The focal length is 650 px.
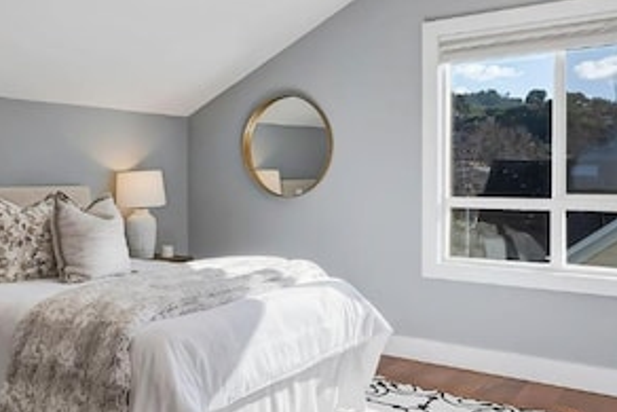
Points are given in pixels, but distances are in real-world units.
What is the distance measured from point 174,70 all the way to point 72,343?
284 centimetres

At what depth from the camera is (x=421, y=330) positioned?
4.57 meters

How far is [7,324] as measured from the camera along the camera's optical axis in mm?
2390

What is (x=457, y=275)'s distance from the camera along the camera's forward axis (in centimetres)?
443

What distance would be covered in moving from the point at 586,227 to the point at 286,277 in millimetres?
2037

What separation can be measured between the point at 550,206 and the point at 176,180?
9.07 ft

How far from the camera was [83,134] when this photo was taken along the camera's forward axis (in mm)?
4476

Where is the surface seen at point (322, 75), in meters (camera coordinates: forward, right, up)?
(4.80, 0.07, 0.96)

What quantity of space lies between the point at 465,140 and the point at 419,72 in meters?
0.54

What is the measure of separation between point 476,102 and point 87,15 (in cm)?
253

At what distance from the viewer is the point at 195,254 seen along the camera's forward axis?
550 centimetres

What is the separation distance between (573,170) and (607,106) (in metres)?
0.40

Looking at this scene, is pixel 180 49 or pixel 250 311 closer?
pixel 250 311

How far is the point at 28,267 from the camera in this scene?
10.2 feet

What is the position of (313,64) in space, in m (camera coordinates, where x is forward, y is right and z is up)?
(4.83, 0.01, 1.04)

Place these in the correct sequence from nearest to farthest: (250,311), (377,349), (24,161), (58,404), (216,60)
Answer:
(58,404) < (250,311) < (377,349) < (24,161) < (216,60)

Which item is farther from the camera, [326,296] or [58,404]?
[326,296]

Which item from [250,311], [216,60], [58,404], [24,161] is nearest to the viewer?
[58,404]

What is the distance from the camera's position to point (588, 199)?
4.16 meters

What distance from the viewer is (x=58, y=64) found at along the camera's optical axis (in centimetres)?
384

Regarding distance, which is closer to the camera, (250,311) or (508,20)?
(250,311)

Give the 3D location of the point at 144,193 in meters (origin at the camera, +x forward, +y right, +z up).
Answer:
(4.59, -1.20, 0.09)

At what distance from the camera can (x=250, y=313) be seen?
2.52 meters
